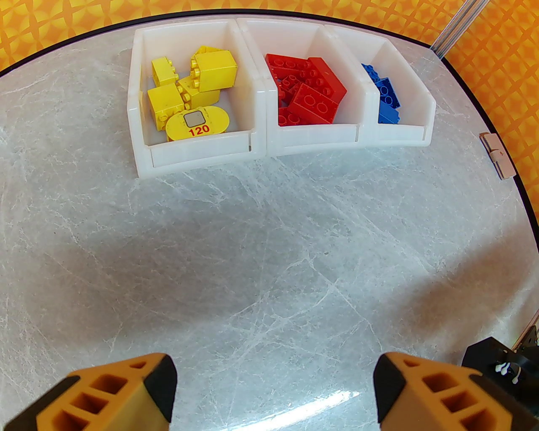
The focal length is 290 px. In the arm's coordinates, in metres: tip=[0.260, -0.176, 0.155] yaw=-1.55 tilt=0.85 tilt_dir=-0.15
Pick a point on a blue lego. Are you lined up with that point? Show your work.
Blue lego: at (388, 115)
Going straight down, the gripper lands at: (219, 339)
Gap right in the picture: about 0.194 m
Gap up in the picture: about 0.255 m
Picture right, in the arm's axes = (cos(yaw), sin(yaw)) = (cos(-1.55), sin(-1.55)) = (0.021, -1.000)
Picture up, in the arm's axes = (-sin(yaw), cos(yaw)) = (1.000, 0.021)
Move = gap right * picture right + gap up * picture up = 0.194 * (0.021, -1.000) + 0.255 * (1.000, 0.021) = (0.259, -0.189) m
Goal = tip + move = (0.260, -0.176) + (0.259, -0.189) = (0.519, -0.365) m
Distance to move = sqrt(0.259^2 + (-0.189)^2) = 0.321 m
Lined up (within 0.02 m)? 0.321 >= 0.02, so no
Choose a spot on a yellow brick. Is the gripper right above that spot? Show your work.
Yellow brick: at (214, 69)
Going straight down, the gripper lands at: (219, 339)
Gap right in the picture: about -0.027 m
Gap up in the picture: about 0.241 m
Picture right, in the arm's axes = (cos(yaw), sin(yaw)) = (cos(-1.55), sin(-1.55)) = (0.021, -1.000)
Picture up, in the arm's axes = (-sin(yaw), cos(yaw)) = (1.000, 0.021)
Move = gap right * picture right + gap up * picture up = -0.027 * (0.021, -1.000) + 0.241 * (1.000, 0.021) = (0.240, 0.032) m
Goal = tip + move = (0.260, -0.176) + (0.240, 0.032) = (0.500, -0.144) m
Distance to move = sqrt(0.240^2 + 0.032^2) = 0.242 m
Lined up (within 0.02 m)? 0.242 >= 0.02, so no
